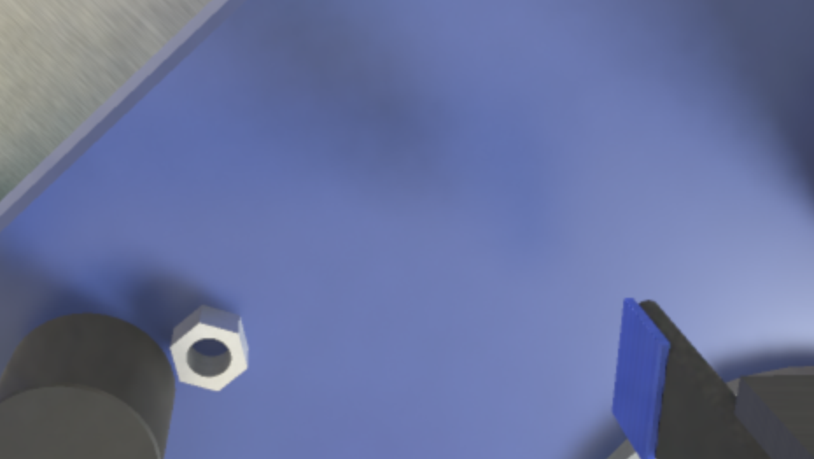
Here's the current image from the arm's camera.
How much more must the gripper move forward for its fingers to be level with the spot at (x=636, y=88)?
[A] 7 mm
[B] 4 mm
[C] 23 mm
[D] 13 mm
C
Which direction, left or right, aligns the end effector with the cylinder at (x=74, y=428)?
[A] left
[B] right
A
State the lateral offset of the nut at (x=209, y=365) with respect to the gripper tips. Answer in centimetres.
Left: 1.4 cm.
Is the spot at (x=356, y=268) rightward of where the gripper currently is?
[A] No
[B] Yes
B
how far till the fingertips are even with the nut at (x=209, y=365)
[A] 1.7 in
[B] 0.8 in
B
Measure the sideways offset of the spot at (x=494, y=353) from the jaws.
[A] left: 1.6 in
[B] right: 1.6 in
B
